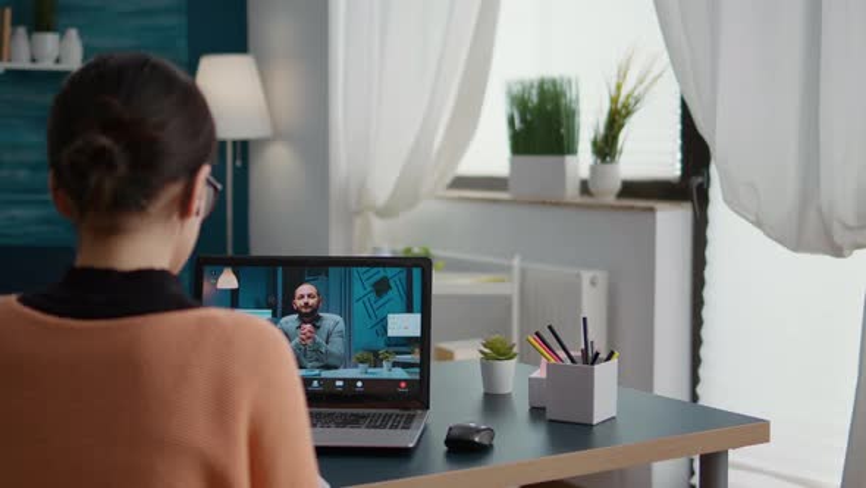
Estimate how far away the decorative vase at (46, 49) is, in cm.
512.1
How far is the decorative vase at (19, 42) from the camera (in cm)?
510.5
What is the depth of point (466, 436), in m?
1.938
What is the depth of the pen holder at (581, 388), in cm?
213.7
